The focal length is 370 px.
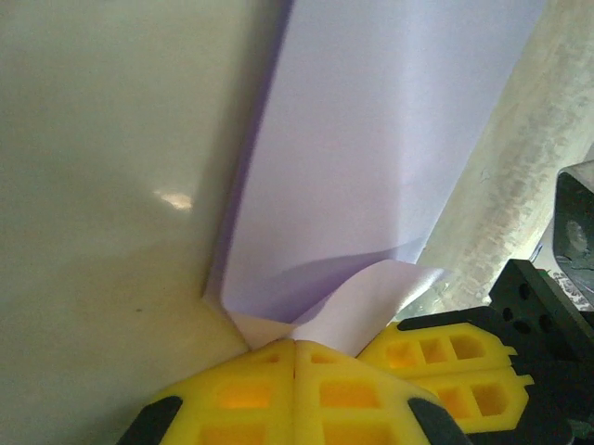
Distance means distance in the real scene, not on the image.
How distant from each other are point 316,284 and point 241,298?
0.084 feet

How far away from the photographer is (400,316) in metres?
0.17

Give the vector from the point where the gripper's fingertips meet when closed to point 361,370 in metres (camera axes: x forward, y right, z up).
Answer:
(-0.019, 0.014, 0.005)

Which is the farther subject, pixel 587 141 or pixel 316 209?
pixel 587 141

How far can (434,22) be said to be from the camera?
0.255 feet

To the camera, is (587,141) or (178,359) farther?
(587,141)

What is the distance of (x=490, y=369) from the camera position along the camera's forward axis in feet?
0.40

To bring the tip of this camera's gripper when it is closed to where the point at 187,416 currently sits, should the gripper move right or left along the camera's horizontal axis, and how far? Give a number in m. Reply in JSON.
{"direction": "left", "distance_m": 0.018}

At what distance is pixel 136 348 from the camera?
58mm

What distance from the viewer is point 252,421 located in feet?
0.19

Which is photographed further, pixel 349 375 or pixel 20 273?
pixel 349 375

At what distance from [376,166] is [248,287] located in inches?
1.65

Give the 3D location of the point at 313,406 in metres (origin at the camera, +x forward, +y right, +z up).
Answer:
(0.062, 0.004, -0.031)

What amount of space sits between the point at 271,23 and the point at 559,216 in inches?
4.64

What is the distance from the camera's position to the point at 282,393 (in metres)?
0.07

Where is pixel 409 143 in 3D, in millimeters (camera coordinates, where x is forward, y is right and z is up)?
(94, 31, 21)

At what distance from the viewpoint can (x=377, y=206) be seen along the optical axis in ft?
0.32

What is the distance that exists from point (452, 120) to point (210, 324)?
8.9 centimetres

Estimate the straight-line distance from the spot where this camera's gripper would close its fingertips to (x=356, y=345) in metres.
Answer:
0.05

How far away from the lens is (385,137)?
84 mm

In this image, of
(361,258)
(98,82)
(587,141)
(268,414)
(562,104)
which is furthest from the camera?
(587,141)

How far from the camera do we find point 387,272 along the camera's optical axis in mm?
123

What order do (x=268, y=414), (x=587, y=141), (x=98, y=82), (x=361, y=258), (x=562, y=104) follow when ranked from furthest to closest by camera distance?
(x=587, y=141) → (x=562, y=104) → (x=361, y=258) → (x=268, y=414) → (x=98, y=82)

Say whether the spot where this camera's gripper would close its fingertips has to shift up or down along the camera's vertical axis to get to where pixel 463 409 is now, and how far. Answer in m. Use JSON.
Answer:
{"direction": "down", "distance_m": 0.024}

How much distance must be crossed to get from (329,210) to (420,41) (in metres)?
0.04

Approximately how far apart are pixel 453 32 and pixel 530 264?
4.46 inches

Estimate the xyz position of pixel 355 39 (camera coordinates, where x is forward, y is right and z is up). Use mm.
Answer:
(63, 11, 32)
